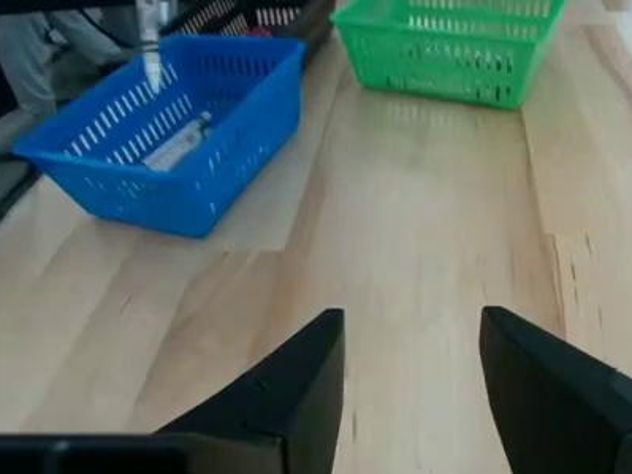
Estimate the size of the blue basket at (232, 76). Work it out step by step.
True size ≈ 15.2 cm
Edges: (92, 213), (241, 38)
Size in pixels = √((241 - 92)² + (213 - 38)²) = 230 px
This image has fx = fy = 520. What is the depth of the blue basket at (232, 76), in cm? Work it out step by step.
Distance = focal length × true size / size in pixels = 520 × 15.2 / 230 = 34.4 cm
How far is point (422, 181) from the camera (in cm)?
31.1
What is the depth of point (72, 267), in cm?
28.8
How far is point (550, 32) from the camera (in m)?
0.34
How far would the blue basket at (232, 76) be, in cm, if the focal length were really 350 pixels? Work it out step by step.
Distance = focal length × true size / size in pixels = 350 × 15.2 / 230 = 23.1 cm
